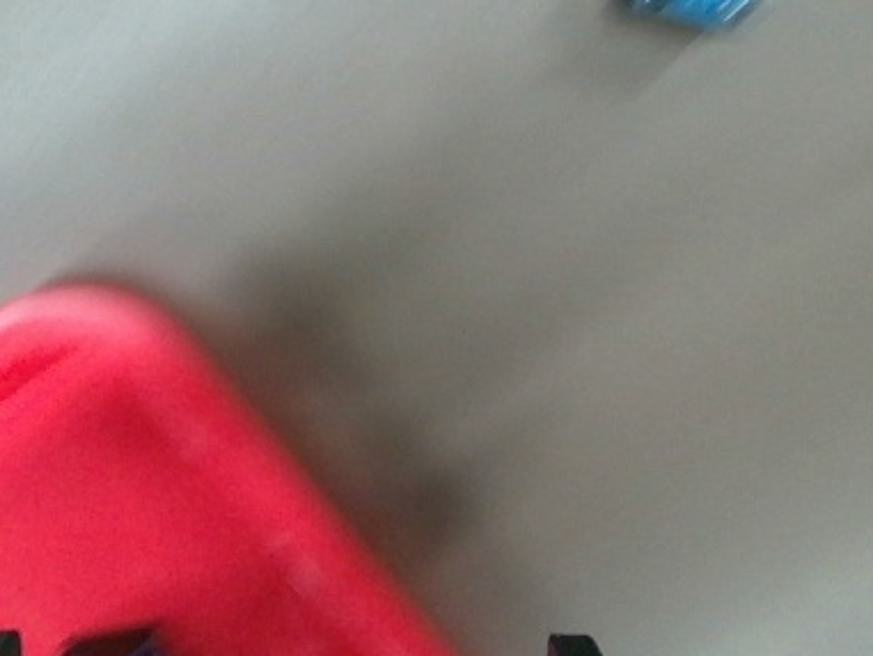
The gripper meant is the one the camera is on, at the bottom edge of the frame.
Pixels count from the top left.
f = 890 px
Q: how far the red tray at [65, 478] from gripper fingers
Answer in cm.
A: ~13.4 centimetres
